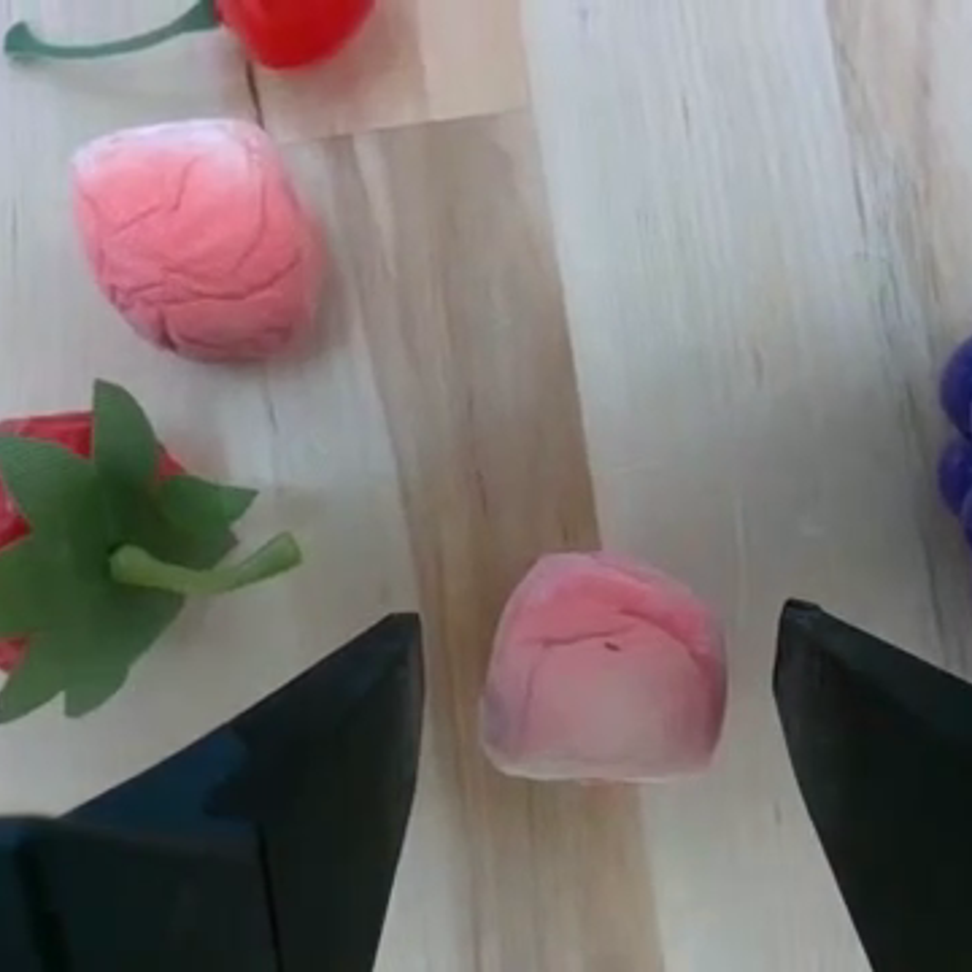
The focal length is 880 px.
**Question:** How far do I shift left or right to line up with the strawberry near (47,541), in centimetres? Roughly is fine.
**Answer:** 6 centimetres left

